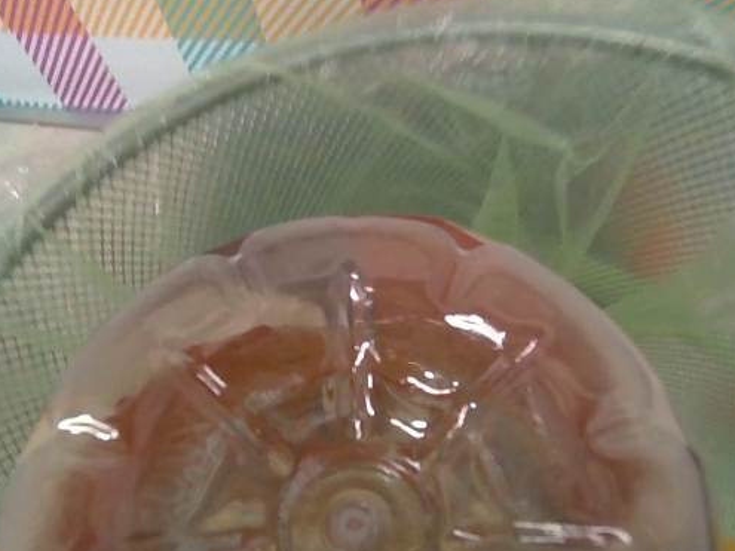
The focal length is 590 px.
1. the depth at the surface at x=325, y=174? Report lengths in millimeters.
203 millimeters
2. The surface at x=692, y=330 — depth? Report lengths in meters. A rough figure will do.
0.20 meters
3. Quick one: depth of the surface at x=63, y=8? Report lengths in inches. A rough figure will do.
20 inches
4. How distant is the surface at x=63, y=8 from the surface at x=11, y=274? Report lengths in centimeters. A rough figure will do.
46 centimeters
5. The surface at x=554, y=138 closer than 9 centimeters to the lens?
nope
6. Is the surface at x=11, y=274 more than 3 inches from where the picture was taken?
yep
